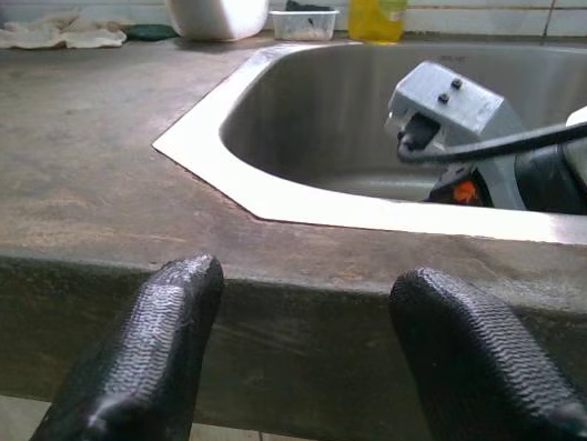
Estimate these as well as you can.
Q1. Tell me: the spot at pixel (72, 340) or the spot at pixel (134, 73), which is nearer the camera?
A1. The spot at pixel (72, 340)

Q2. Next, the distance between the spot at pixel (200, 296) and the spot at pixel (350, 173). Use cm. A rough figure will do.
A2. About 54 centimetres

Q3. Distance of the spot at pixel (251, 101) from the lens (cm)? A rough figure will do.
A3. About 35 centimetres

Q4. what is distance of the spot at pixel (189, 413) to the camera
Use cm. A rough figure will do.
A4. About 8 centimetres

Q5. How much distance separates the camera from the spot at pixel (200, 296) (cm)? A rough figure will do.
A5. About 8 centimetres

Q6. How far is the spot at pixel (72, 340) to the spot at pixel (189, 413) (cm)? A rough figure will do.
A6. About 10 centimetres

